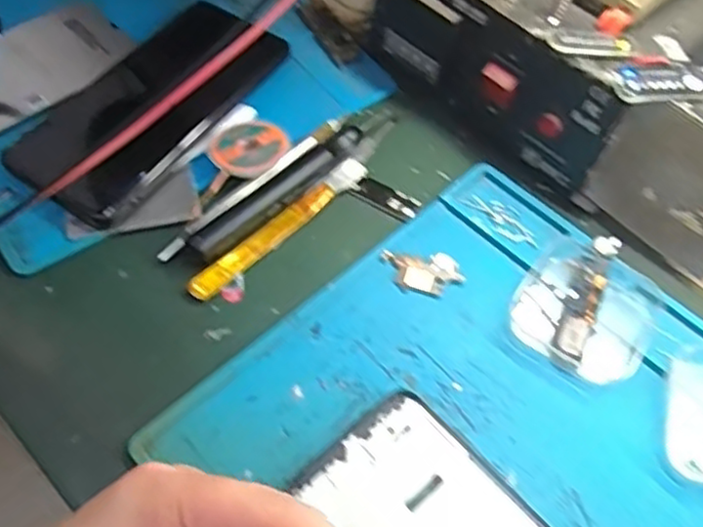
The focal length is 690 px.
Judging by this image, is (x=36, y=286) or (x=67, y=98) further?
(x=67, y=98)

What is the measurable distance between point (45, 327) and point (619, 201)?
11.93 inches

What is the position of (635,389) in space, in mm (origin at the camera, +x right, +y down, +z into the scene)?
(134, 60, 326)

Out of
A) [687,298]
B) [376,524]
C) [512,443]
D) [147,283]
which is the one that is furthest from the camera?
[687,298]

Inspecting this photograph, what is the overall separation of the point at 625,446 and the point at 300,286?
170 millimetres

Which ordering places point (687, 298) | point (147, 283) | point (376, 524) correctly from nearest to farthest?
point (376, 524) < point (147, 283) < point (687, 298)

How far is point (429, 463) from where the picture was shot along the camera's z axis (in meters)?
0.297

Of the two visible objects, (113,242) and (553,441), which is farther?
(113,242)

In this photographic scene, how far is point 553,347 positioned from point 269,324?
139 mm

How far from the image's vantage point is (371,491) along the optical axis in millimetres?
289

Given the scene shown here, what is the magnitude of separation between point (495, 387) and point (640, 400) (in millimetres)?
68

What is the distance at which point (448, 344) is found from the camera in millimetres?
338

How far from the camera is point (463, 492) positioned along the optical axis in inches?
11.49

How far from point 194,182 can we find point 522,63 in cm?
18.9

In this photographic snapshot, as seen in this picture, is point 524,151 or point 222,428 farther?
point 524,151

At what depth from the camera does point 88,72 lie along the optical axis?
1.357ft

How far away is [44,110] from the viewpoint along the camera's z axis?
39.6 cm

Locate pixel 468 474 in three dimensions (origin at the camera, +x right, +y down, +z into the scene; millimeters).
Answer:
(50, 91, 297)

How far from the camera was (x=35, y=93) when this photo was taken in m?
0.399

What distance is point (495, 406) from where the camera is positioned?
32.2cm

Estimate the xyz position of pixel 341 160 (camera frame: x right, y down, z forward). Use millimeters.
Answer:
(-6, -58, 390)

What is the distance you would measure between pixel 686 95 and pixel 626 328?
0.114 meters

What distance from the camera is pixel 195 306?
13.41 inches
